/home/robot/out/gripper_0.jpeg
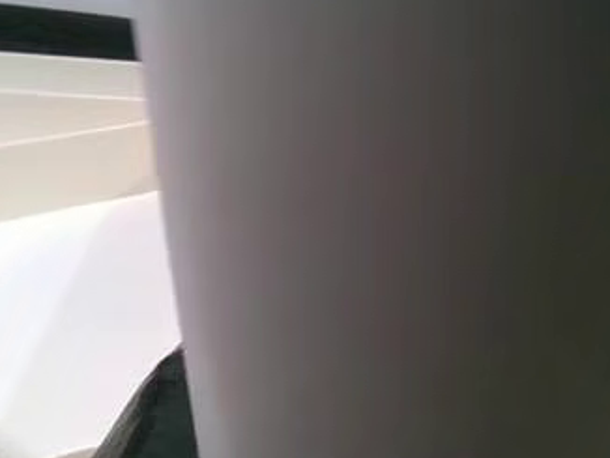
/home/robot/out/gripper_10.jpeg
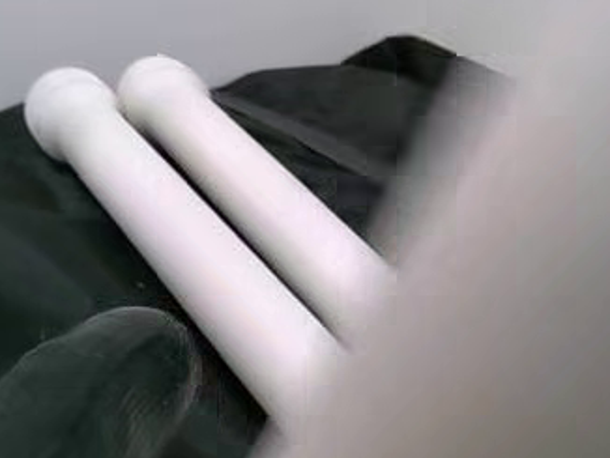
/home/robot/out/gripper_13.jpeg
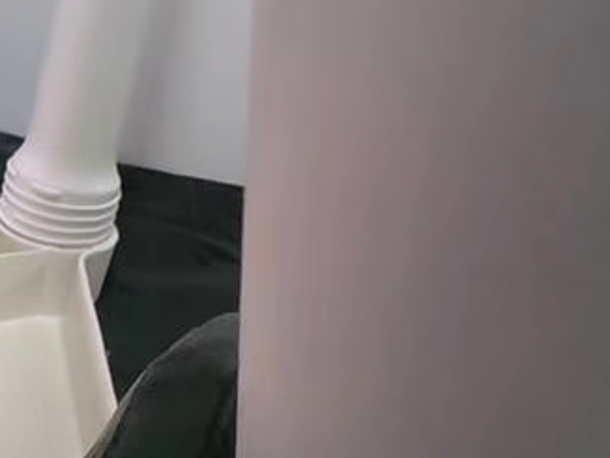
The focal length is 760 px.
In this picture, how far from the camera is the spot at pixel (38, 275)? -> 0.400 m
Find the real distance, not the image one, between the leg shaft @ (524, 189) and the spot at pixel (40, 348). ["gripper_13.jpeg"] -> 0.383 m
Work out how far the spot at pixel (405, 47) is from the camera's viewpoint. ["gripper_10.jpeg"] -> 0.453 m
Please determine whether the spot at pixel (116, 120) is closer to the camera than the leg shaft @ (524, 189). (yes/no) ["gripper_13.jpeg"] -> no
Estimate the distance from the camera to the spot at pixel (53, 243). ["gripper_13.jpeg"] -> 0.399 m
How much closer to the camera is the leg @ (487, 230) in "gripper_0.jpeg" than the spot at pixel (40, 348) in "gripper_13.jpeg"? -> 0.349 m
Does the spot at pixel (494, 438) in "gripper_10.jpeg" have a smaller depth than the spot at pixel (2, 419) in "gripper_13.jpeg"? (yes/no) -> yes
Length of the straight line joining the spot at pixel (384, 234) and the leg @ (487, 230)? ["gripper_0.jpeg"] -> 0.007 m
